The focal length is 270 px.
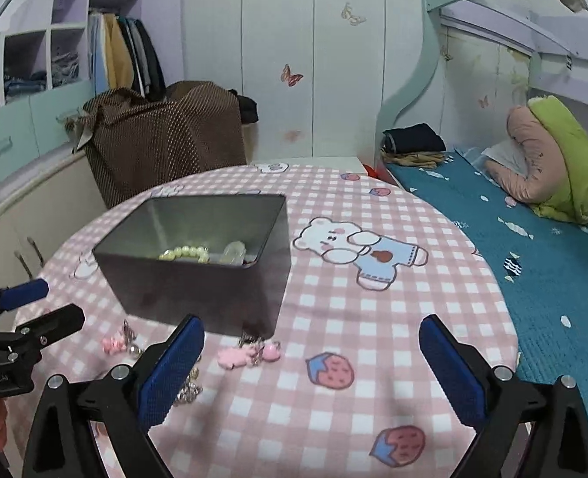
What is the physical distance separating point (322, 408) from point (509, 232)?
968 mm

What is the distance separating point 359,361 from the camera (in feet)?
0.522

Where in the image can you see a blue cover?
(562, 290)

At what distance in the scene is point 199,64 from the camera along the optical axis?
1.225 m

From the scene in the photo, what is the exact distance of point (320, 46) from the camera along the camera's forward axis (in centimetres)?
117.4

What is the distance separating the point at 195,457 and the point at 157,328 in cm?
11.1

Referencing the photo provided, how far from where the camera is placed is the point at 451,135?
54.04 inches

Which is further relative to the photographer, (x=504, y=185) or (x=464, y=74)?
(x=464, y=74)

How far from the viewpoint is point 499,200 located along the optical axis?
0.928 metres

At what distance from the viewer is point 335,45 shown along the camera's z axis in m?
1.163

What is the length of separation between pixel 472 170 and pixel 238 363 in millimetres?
1521

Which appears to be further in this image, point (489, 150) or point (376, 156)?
point (376, 156)

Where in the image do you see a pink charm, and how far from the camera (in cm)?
(232, 357), 16.1 cm

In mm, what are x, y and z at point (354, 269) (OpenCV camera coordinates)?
(54, 27, 235)

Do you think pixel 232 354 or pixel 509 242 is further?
pixel 509 242

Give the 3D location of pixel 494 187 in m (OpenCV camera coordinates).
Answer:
(0.985, -0.258, 1.038)

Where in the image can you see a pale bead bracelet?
(185, 253)

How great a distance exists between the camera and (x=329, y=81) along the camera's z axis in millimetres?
1288

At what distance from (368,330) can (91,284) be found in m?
0.285

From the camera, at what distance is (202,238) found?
256 millimetres
